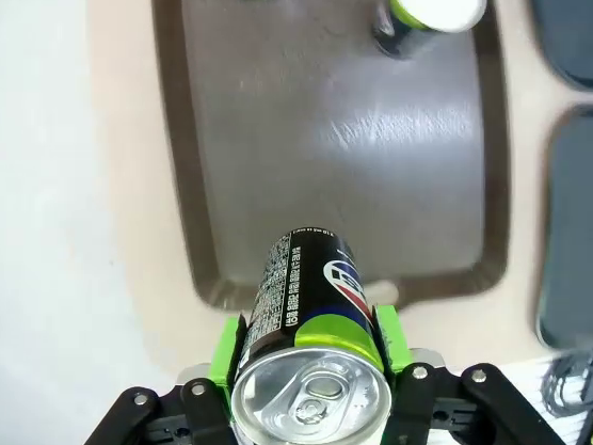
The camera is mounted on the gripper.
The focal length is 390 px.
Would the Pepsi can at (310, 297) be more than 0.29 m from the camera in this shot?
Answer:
No
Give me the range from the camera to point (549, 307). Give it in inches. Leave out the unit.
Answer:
13.4
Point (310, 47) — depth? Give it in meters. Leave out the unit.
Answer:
0.299
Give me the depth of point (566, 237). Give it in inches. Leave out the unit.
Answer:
12.5
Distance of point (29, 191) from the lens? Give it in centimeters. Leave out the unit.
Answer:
37.7
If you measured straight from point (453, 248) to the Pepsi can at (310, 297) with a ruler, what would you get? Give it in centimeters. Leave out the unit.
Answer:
24.0
